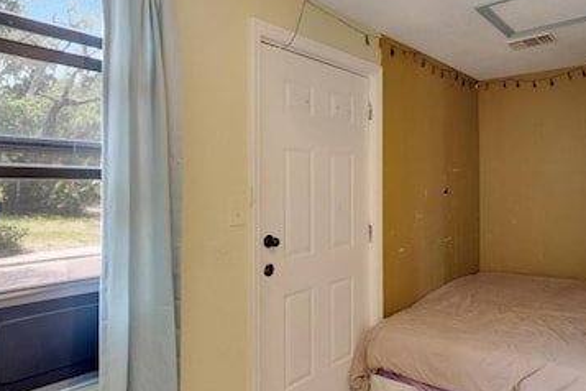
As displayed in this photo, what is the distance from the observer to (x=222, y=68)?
2091mm

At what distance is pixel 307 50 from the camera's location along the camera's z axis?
2.48 meters

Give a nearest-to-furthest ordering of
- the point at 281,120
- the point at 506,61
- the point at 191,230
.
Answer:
the point at 191,230 < the point at 281,120 < the point at 506,61

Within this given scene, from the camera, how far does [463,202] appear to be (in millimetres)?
3940

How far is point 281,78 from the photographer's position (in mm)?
2389

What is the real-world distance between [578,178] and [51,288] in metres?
3.85

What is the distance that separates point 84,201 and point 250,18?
111 cm

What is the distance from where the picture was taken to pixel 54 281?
1.70 metres

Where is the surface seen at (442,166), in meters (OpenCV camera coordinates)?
(1.29, -0.25, 3.63)

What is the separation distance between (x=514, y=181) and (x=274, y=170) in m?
2.72

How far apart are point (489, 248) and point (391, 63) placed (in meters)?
2.21

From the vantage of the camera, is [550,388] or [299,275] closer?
[550,388]

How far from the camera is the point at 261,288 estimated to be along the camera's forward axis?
2.31 m

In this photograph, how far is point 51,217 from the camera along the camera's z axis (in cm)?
169

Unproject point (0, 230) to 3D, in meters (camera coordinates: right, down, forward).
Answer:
(-0.89, 0.11, 1.58)

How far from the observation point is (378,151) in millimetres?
2928

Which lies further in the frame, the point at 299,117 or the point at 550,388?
the point at 299,117

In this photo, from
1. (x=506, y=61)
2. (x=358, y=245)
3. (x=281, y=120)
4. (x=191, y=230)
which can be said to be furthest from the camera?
(x=506, y=61)

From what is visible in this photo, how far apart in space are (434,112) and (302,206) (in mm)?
1666

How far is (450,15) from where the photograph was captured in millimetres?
2567

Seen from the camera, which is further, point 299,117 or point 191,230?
point 299,117

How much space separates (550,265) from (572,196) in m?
0.66

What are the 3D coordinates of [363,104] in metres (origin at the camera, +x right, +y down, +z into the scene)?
(0.48, -0.60, 2.87)
